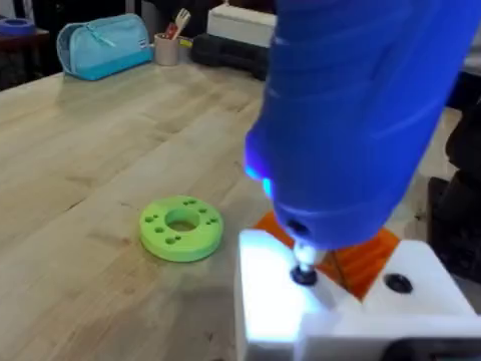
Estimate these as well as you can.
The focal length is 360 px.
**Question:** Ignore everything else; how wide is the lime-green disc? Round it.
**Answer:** 9cm

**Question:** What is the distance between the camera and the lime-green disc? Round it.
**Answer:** 42cm

